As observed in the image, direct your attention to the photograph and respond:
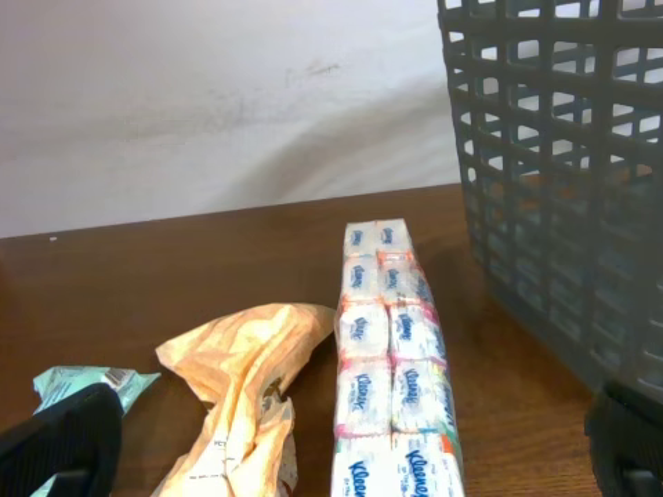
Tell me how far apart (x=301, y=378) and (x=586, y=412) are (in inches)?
7.81

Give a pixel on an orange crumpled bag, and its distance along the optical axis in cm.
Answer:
(246,387), 28.5 cm

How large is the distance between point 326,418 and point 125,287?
1.004ft

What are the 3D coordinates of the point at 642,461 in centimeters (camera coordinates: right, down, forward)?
(5.2, 3.6, 7.0)

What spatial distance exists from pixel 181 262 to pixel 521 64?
1.410 feet

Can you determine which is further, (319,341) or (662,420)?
(319,341)

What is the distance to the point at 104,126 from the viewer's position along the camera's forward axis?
611 mm

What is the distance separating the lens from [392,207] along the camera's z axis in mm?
581

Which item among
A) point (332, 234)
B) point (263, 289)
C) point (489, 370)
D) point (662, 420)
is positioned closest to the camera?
point (662, 420)

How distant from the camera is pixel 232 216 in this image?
0.635 m

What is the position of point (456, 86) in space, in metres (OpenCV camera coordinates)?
(0.082, -0.107, 0.289)

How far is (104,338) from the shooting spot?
43.0 cm

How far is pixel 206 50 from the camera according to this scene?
55.6cm

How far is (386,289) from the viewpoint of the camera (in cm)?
30.9

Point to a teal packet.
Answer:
(84, 380)

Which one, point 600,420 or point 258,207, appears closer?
point 600,420

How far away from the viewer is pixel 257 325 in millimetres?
335

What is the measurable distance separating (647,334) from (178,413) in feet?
0.997

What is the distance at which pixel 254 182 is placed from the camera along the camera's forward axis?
0.637m
